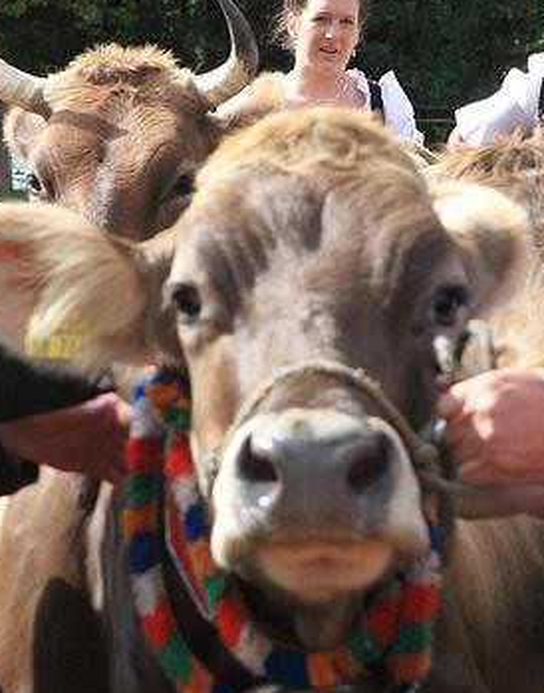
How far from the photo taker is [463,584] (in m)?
3.73

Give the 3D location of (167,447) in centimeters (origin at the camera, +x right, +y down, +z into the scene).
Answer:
(-15, 15, 300)

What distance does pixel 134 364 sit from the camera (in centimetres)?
313

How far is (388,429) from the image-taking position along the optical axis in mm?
2519

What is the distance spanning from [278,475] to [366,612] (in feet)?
1.40

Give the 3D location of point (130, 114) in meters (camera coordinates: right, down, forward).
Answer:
(-0.50, -0.82, 7.22)

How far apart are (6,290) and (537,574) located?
159 centimetres

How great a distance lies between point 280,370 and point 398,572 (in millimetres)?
351

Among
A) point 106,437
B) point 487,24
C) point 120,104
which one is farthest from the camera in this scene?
point 487,24

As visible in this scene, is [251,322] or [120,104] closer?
[251,322]

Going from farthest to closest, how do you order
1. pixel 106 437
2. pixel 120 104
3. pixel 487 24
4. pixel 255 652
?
pixel 487 24, pixel 120 104, pixel 106 437, pixel 255 652

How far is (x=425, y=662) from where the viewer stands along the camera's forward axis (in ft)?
9.32

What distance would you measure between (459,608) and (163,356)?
878mm

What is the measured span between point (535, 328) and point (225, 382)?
5.85 feet

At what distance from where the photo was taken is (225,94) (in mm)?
7694

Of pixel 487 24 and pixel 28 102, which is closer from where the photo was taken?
pixel 28 102

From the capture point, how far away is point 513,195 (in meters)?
4.85

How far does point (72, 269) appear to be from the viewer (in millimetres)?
3004

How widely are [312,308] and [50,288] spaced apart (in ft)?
1.57

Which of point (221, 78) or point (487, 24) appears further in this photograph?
point (487, 24)

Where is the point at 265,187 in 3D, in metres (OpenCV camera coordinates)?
(-0.01, -0.23, 2.91)

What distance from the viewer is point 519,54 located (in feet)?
92.6

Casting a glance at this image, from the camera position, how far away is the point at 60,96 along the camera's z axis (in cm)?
749
